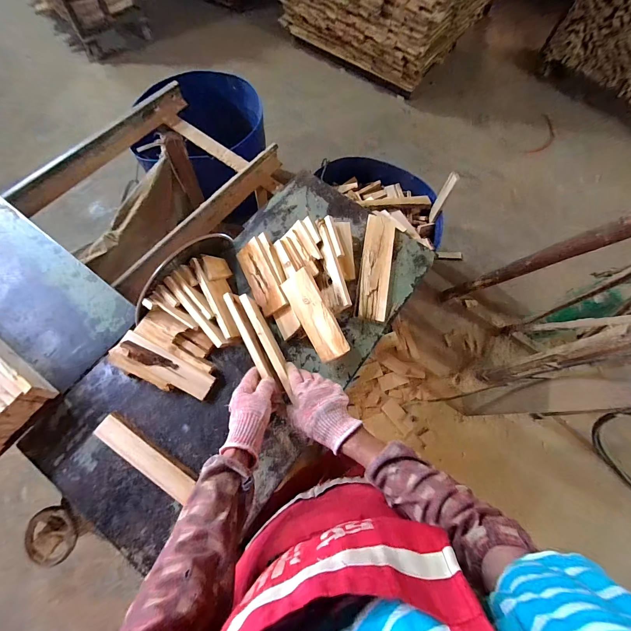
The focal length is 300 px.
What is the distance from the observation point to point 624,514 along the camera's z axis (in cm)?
114.2

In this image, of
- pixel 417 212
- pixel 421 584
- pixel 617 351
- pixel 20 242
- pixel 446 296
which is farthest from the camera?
pixel 446 296

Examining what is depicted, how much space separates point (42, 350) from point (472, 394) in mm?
1479

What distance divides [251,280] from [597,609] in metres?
0.63

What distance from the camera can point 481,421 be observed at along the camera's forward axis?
127.4 cm

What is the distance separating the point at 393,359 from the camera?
55.41 inches

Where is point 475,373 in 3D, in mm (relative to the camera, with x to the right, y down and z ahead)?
(723, 263, 1360)

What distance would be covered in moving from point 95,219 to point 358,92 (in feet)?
5.93

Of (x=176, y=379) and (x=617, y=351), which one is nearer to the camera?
(x=176, y=379)

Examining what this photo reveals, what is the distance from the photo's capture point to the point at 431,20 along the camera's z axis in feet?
5.08

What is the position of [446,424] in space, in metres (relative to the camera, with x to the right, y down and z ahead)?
(0.563, 0.471, 1.299)

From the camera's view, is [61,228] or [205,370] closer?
[205,370]

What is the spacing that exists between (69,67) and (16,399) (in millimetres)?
2386

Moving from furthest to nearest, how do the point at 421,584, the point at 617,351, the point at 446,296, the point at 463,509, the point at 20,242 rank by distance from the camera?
the point at 446,296
the point at 617,351
the point at 20,242
the point at 463,509
the point at 421,584

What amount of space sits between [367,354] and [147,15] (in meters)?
2.62

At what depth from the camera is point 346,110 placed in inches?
80.56

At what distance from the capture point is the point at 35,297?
2.065 feet

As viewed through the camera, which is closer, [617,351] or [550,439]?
[617,351]

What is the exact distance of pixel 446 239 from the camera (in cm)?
175.1

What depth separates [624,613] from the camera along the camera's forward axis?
0.21 m

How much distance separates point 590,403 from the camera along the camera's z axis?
0.89 meters

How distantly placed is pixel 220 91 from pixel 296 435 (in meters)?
1.58

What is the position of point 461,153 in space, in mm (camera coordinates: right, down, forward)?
(957, -1061, 1973)
